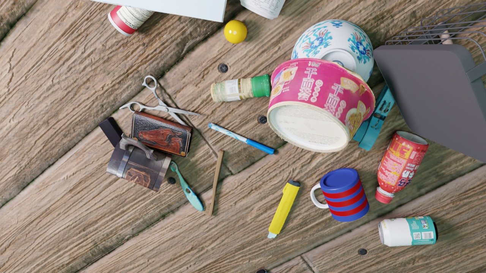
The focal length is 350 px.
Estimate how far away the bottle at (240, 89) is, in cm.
64.6
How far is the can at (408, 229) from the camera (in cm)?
70.1
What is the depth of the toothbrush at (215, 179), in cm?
74.8
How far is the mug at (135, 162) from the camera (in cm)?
69.5
